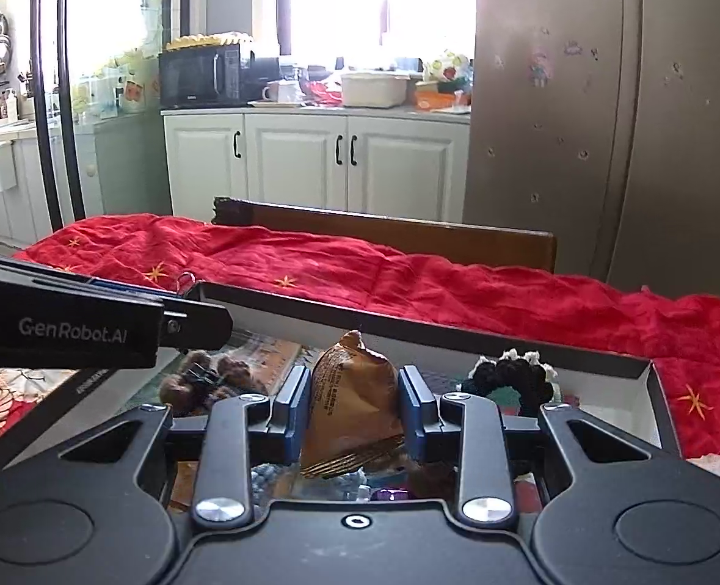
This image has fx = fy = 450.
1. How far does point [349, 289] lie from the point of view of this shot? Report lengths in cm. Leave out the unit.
39.3
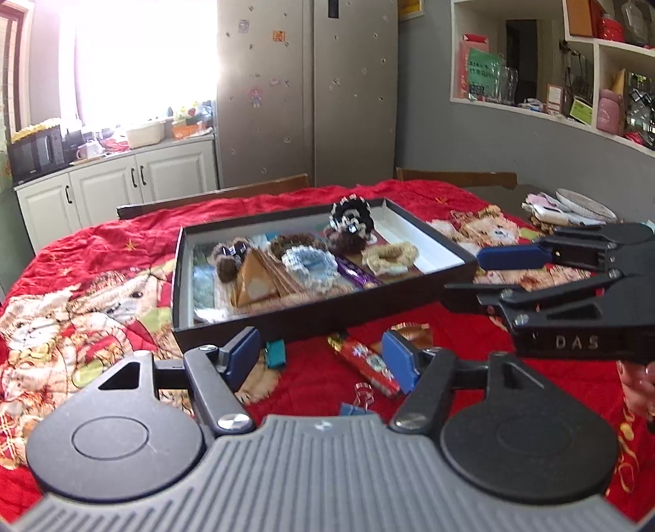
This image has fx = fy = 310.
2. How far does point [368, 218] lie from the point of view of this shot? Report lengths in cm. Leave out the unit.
38.7
